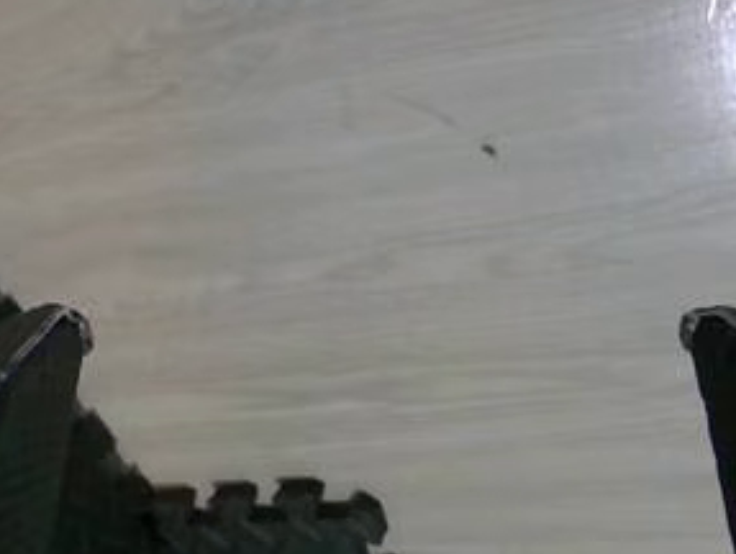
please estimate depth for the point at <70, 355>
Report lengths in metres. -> 0.109 m
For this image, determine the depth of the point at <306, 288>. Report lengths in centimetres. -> 67.1 cm
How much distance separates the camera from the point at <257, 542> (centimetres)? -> 77.2 cm
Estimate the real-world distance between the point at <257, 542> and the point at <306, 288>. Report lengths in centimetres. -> 21.3 cm
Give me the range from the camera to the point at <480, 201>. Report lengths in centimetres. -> 60.3 cm
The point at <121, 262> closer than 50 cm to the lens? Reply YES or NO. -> NO
